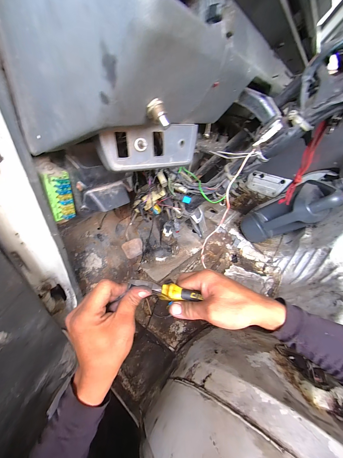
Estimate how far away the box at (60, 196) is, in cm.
30.6
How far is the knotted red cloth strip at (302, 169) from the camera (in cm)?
38.7
